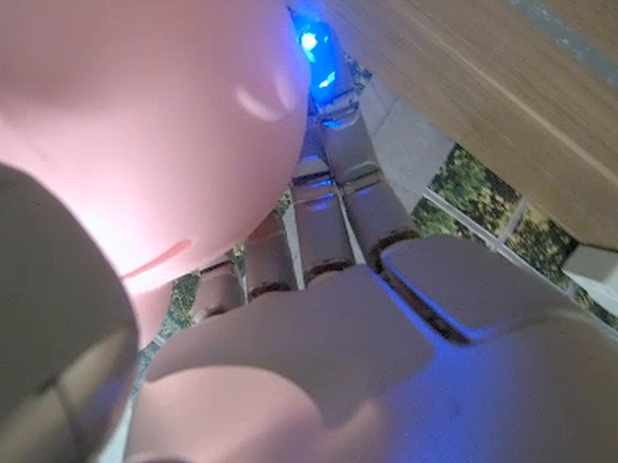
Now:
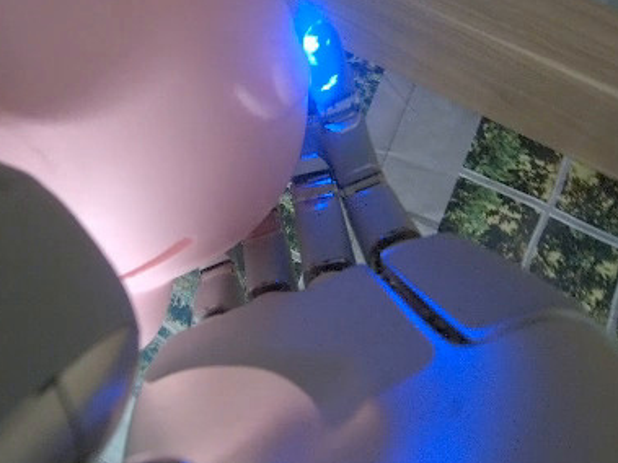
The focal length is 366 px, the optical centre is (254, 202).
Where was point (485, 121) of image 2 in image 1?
[457, 148]
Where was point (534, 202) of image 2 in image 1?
[485, 235]
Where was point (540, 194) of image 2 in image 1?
[493, 229]
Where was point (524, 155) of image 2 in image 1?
[486, 189]
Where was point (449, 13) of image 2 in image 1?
[439, 34]
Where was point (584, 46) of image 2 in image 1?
[555, 97]
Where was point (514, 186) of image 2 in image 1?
[471, 216]
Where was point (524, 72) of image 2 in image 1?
[499, 109]
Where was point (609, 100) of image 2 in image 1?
[569, 154]
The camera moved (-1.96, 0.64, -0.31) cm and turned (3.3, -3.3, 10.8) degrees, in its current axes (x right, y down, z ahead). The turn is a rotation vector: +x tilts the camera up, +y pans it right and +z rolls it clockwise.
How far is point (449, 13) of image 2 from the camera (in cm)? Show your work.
Same point in image 1: (439, 34)
Lens distortion: small, but non-square pixels can throw off triangulation
Depth ≈ 35.4 cm
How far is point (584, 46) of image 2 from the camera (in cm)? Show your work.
Same point in image 1: (555, 97)
Lens distortion: small, but non-square pixels can throw off triangulation
Depth ≈ 30.9 cm
